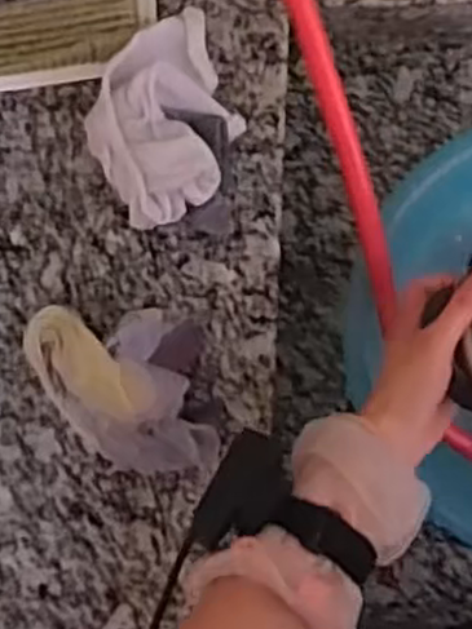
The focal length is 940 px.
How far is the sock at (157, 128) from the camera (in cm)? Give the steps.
Endpoints: (198, 8), (198, 229)
True size ≈ 16.0 cm
Size in the image = 229 − 8 = 221 px
Distance = focal length × true size / size in the image = 940 × 16.0 / 221 = 68.1 cm
